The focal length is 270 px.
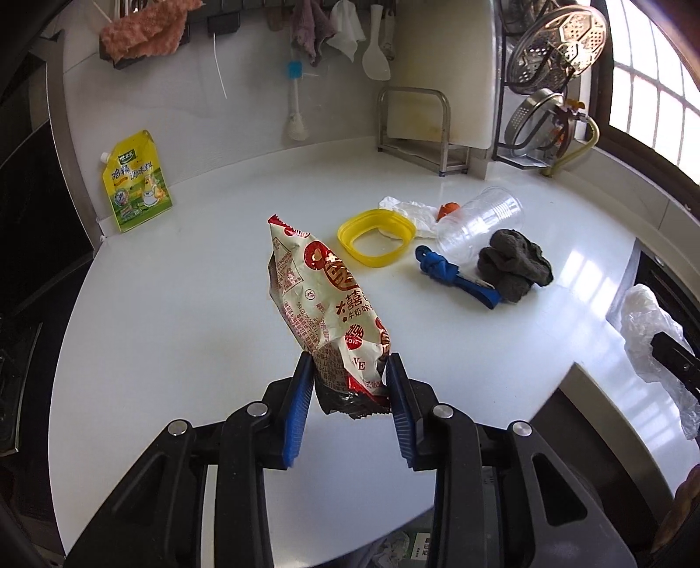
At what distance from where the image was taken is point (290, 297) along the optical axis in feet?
0.442

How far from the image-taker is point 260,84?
386 millimetres

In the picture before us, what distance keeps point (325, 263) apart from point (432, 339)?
10.7 centimetres

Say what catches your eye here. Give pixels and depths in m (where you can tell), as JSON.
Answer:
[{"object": "knotted blue strip", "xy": [455, 276], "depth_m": 0.227}, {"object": "ribbed clear plastic cup", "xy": [479, 223]}, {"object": "crinkly red-and-cream foil snack wrapper", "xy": [326, 306], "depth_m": 0.131}, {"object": "yellow plastic ring-shaped lid", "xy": [375, 236]}, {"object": "wadded dark grey cloth", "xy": [514, 264], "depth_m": 0.195}, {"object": "glossy white countertop", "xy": [175, 328], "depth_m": 0.208}]

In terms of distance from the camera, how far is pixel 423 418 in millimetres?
77

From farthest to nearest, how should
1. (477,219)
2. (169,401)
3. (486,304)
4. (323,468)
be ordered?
(477,219), (486,304), (169,401), (323,468)

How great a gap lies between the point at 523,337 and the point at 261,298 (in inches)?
9.14

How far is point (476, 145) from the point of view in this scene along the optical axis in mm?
367

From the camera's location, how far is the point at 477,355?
181 mm

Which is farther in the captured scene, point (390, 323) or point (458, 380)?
point (390, 323)

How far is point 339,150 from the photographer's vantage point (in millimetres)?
553

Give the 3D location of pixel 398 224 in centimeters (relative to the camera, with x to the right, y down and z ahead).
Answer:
(5.2, -7.3, 27.9)

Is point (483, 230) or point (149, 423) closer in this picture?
point (149, 423)

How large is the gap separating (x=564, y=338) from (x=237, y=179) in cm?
58.4

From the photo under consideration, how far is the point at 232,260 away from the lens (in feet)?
0.918

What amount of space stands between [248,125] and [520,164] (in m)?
0.541

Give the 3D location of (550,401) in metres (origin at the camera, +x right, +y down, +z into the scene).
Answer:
(0.156, 0.085, 0.154)

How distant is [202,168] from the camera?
17.17 inches
